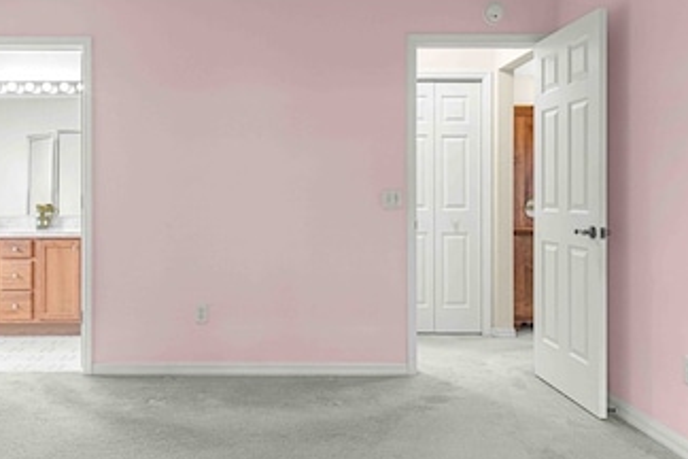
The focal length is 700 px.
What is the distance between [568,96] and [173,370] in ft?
8.97

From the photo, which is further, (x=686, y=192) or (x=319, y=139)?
(x=319, y=139)

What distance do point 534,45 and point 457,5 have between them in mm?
523

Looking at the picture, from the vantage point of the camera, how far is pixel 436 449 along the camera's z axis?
3.08 m

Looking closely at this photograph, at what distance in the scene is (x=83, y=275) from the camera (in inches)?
163

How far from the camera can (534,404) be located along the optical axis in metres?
3.77

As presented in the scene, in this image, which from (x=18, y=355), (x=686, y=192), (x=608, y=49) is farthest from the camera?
(x=18, y=355)

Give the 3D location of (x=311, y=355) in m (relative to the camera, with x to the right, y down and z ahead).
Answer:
(-0.21, 0.76, 4.30)

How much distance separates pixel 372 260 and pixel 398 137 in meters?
0.77

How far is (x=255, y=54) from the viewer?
419 centimetres

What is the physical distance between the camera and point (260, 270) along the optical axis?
4257 millimetres

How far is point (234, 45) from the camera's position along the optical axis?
13.7 feet

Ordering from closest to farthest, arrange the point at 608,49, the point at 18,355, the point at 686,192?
the point at 686,192 < the point at 608,49 < the point at 18,355

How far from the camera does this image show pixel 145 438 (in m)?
3.08

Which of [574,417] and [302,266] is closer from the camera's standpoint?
[574,417]

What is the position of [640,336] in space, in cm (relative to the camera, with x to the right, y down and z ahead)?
(139, 50, 349)

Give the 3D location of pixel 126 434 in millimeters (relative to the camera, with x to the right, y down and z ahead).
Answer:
(-987, 922, 3131)

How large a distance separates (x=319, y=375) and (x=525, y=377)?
122 cm

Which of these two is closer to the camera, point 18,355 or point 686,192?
point 686,192

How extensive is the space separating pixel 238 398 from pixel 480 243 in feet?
8.53

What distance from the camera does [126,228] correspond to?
417 cm

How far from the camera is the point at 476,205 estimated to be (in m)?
5.61

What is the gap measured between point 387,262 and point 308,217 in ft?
1.81
